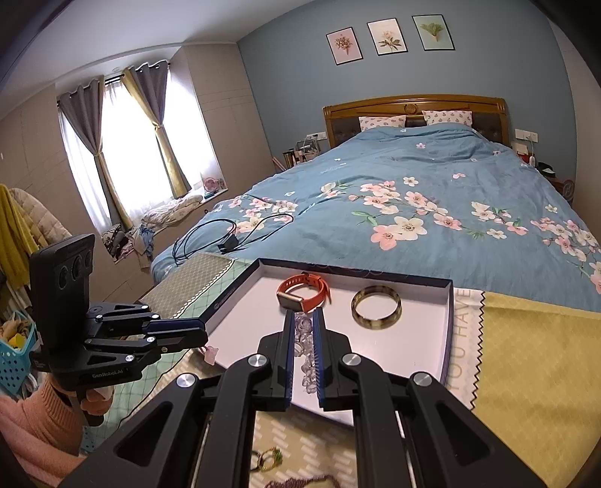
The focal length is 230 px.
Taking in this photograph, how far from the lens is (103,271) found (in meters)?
1.44

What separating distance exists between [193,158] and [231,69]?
4.058ft

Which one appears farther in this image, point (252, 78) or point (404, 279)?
point (252, 78)

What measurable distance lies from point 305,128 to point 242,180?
94.6cm

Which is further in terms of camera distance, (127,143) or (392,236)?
(127,143)

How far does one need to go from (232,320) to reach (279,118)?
9.038 ft

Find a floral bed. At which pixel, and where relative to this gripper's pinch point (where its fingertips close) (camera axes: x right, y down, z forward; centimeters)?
(413, 195), offset (36.1, -24.5, 53.9)

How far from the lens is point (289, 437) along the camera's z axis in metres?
0.16

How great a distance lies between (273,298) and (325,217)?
0.34 metres

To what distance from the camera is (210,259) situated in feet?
1.61

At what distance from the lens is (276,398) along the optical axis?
6.3 cm

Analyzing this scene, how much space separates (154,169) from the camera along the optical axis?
2.00 m

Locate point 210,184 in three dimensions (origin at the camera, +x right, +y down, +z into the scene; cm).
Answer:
(-105.1, -86.6, 240.3)

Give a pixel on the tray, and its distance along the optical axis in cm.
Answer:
[449,338], 17.8 cm

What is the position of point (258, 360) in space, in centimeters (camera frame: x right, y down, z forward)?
(-1.6, 3.6, 7.7)

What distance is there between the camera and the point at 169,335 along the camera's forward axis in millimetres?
159

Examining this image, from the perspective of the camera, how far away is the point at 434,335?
0.21 meters

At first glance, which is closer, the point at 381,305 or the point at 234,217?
the point at 381,305

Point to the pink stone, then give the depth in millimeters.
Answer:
[211,355], 221 millimeters

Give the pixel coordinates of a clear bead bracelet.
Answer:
[309, 362]

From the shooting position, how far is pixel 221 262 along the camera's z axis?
0.47 m
